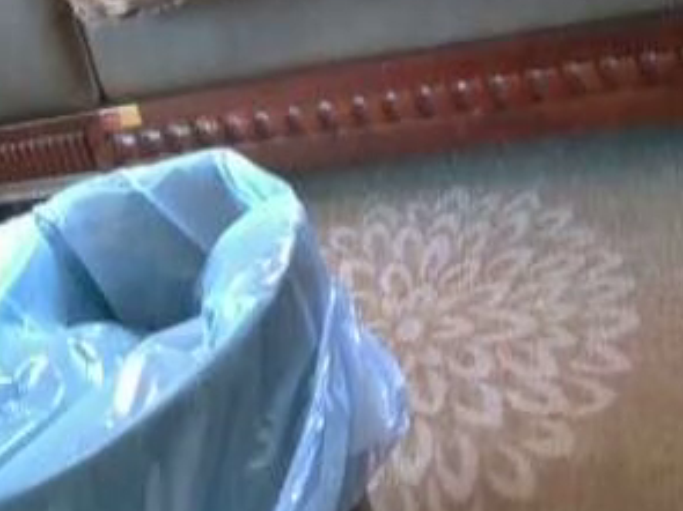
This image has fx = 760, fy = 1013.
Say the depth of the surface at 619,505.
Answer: about 21.1 in
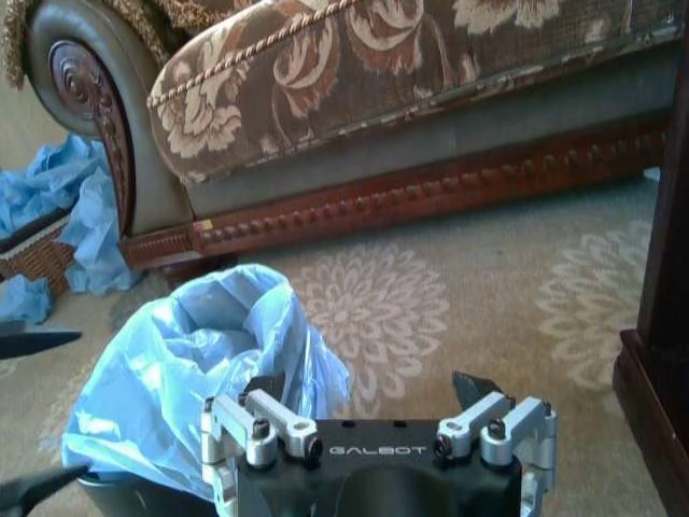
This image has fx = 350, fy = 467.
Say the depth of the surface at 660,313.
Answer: about 15.9 in
